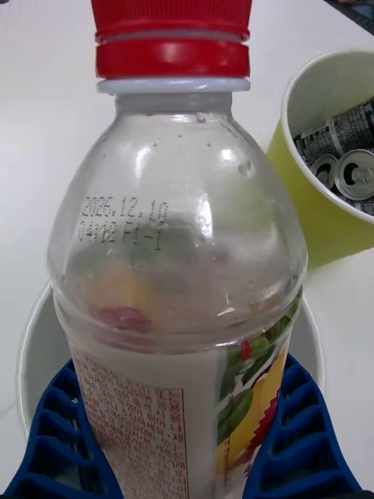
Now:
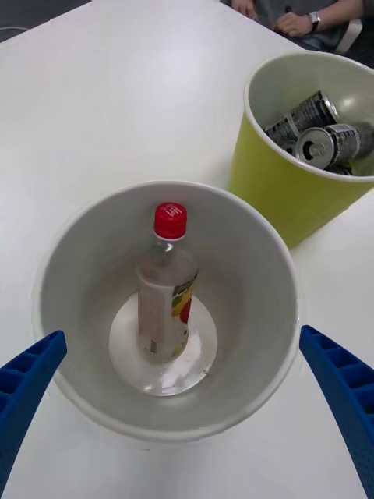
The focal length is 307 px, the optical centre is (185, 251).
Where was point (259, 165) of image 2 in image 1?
[291, 191]
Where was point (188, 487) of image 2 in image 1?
out of view
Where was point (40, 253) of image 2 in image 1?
[43, 252]
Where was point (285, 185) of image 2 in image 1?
[319, 219]
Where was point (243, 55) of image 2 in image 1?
[283, 30]
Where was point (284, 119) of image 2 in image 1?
[325, 128]
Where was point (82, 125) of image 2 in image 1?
[96, 108]
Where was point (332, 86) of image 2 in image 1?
out of view
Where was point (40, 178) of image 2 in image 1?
[48, 167]
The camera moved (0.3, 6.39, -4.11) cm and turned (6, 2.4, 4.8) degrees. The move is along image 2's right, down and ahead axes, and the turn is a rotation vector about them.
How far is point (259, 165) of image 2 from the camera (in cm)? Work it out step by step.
In image 1: (291, 191)
Lens distortion: small
Corrected for the turn = (291, 191) rotated by (-6, -2.4, -4.8) degrees = (271, 217)
Parallax in y = 217 − 165 = 52 px
Pixels from centre = 217 − 251 = -34 px
Depth = (focal length × move down − pixels from centre × move ahead) ÷ parallax = (307 × 6.39 − (-34) × (-4.11)) ÷ 52 = (1961.73 − 139.74) ÷ 52 = 1821.99 ÷ 52 = 35.0 cm
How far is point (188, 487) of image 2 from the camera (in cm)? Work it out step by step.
In image 1: out of view, so can't triangulate
Depth by eye ≈ 36.7 cm
